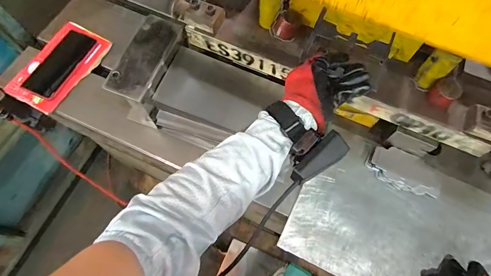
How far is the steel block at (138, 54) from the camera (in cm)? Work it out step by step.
Edge pixels: (167, 20), (123, 97)
Actual size ≈ 15.7 cm
Size in pixels = √((167 − 123)² + (97 − 20)²) = 89 px
Focal length ≈ 320 px
Distance from the camera = focal length × actual size / size in pixels = 320 × 15.7 / 89 = 56.4 cm
